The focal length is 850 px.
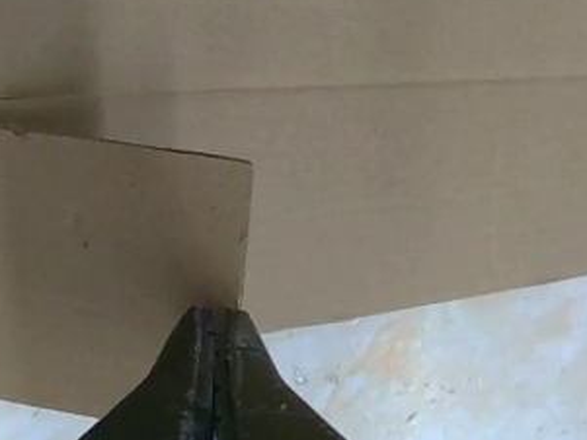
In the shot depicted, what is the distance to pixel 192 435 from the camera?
0.293 feet

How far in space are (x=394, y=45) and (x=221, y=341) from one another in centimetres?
9.6

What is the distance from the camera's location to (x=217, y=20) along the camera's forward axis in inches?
6.66

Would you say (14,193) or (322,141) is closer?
(14,193)

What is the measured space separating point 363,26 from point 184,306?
3.08 inches

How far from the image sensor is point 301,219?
198mm

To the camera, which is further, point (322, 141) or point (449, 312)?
point (449, 312)

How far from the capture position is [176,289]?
0.148m

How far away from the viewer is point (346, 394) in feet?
0.755

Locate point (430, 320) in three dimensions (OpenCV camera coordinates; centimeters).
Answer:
(3.7, 2.8, 23.7)

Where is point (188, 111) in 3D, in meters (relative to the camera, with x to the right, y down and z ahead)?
(-0.022, -0.022, 0.173)

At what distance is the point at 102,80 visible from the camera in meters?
0.160

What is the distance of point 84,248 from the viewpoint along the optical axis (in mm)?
146

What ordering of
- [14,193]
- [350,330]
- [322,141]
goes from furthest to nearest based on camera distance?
[350,330] → [322,141] → [14,193]

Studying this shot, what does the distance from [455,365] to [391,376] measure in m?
0.023

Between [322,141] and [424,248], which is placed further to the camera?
[424,248]

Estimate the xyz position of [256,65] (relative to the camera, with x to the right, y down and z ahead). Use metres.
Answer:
(-0.008, -0.033, 0.178)

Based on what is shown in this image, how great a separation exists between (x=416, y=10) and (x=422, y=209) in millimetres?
50

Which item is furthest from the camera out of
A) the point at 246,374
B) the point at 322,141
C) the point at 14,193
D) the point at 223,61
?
the point at 322,141

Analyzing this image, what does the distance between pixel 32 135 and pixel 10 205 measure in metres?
0.014

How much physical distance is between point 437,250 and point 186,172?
3.99 inches

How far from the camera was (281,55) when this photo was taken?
0.180m

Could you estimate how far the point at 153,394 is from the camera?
102 millimetres
